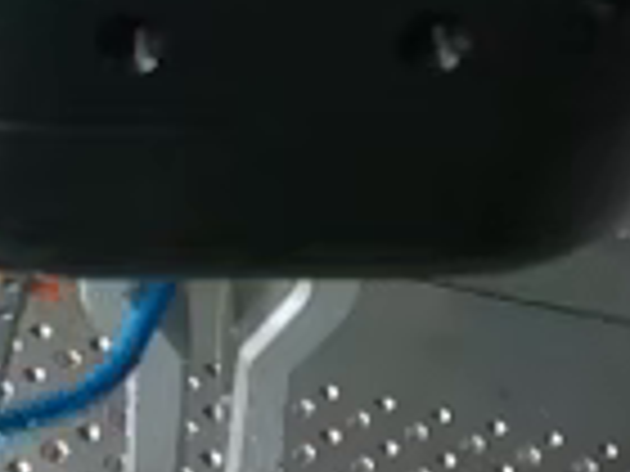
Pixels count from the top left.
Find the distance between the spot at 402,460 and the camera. 45.5 cm
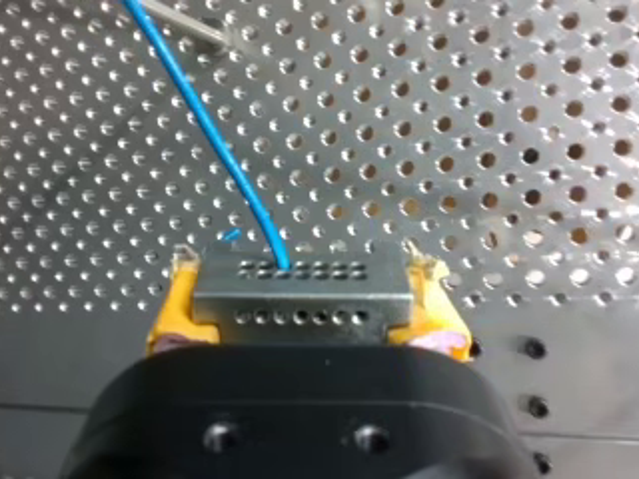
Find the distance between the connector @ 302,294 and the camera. 11.6 cm
